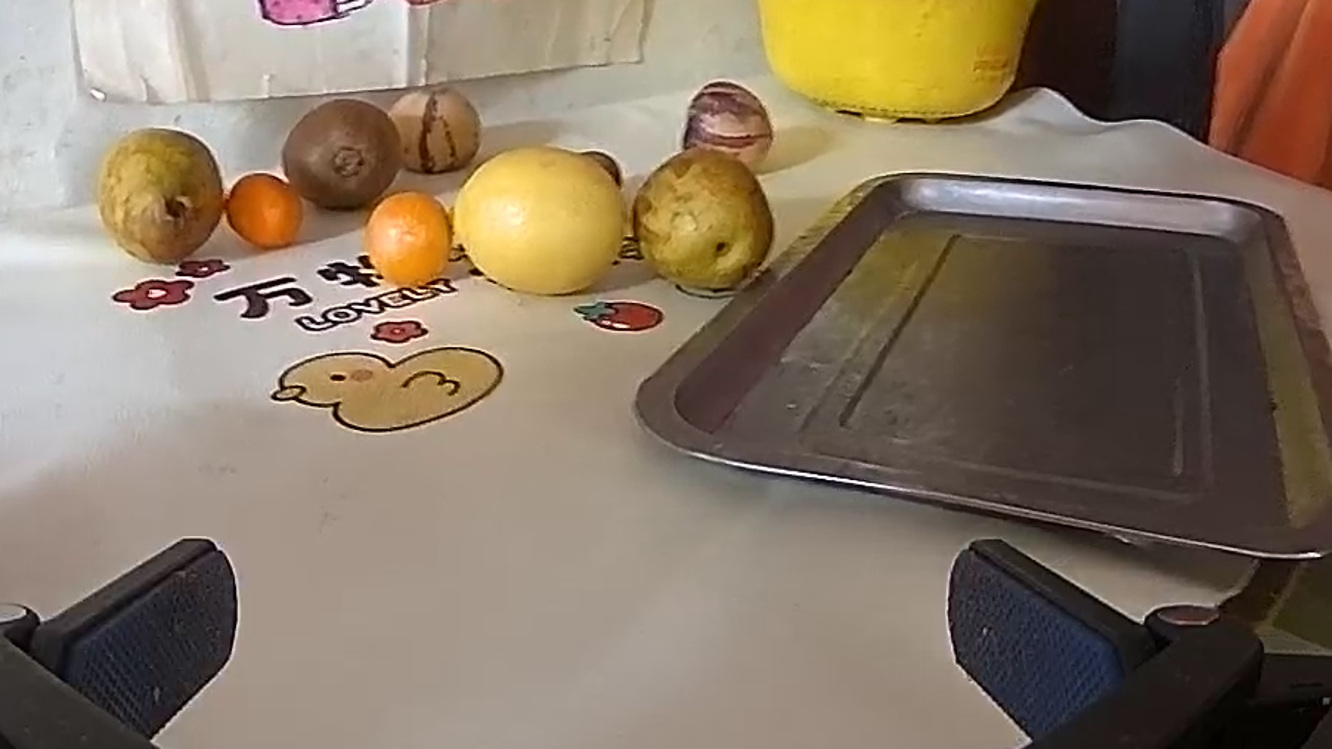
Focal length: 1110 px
[request] I'm curious how wide the yellow lemon is.
1. 23 centimetres
2. 6 centimetres
3. 12 centimetres
4. 3 centimetres
[reply] 2
[request] which is nearer, the yellow bowl or the bare metal tray
1. the yellow bowl
2. the bare metal tray
[reply] 2
[request] What's the distance from my viewpoint to the yellow lemon?
1. 38 centimetres
2. 164 centimetres
3. 101 centimetres
4. 62 centimetres
[reply] 1
[request] depth of the brown kiwi
1. 47 centimetres
2. 23 centimetres
[reply] 1
[request] Work out which of the green pear and the white cloth-covered table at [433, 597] is closer to the camera.
1. the green pear
2. the white cloth-covered table
[reply] 2
